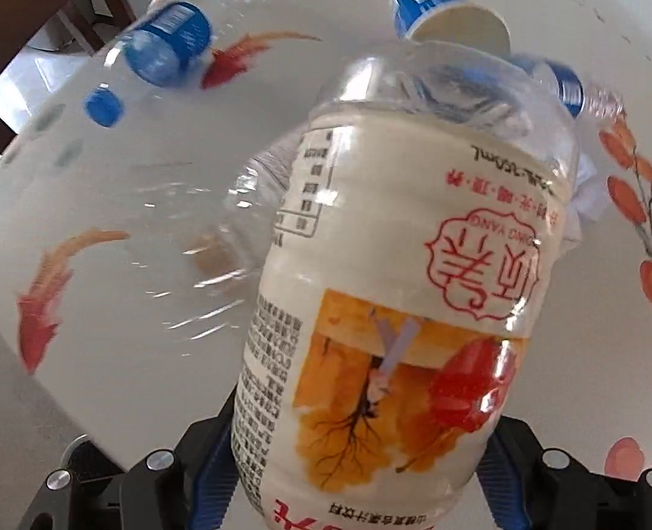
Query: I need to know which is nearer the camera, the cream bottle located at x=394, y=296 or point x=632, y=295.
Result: the cream bottle located at x=394, y=296
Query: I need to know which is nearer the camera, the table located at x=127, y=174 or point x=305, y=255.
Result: point x=305, y=255
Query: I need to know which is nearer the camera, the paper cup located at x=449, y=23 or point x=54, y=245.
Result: point x=54, y=245
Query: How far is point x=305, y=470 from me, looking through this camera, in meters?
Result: 0.072 m
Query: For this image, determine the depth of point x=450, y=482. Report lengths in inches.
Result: 2.9 in
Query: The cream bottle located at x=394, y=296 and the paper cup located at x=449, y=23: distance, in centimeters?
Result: 28.9 cm
